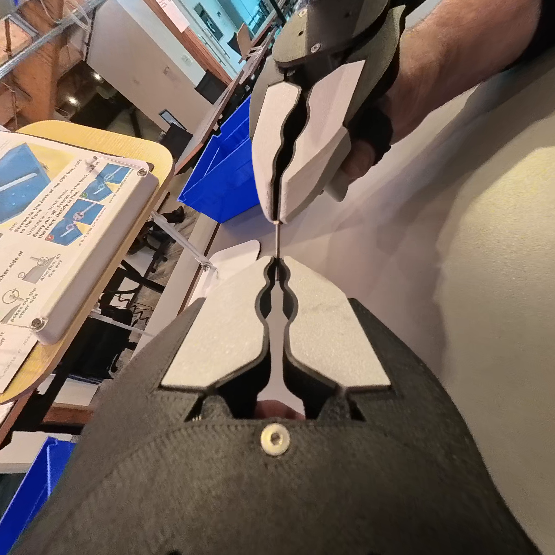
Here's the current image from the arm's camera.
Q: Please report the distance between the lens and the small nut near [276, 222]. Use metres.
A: around 0.136 metres
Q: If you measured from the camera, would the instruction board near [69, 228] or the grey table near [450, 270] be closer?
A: the grey table
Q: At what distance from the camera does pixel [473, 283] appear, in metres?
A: around 0.153 metres
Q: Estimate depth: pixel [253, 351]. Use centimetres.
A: around 7.2 centimetres
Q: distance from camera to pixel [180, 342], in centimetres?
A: around 7.5 centimetres
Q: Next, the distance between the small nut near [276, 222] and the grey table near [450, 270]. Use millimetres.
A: around 130 millimetres
